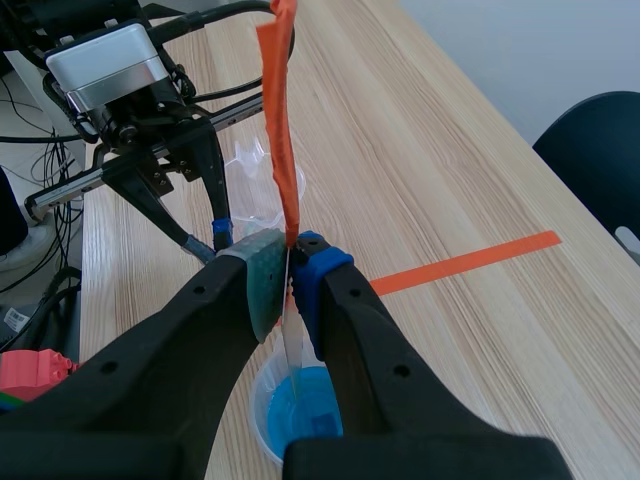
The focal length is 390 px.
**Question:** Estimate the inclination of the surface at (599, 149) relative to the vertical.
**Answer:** 31 degrees

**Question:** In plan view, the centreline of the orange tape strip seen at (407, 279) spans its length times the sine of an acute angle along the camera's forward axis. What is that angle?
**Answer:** 16 degrees

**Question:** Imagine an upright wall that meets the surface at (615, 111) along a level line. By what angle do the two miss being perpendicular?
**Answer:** 34 degrees

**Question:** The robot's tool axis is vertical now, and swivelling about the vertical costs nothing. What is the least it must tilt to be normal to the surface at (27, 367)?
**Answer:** 18 degrees

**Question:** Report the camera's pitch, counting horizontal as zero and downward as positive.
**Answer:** 56 degrees

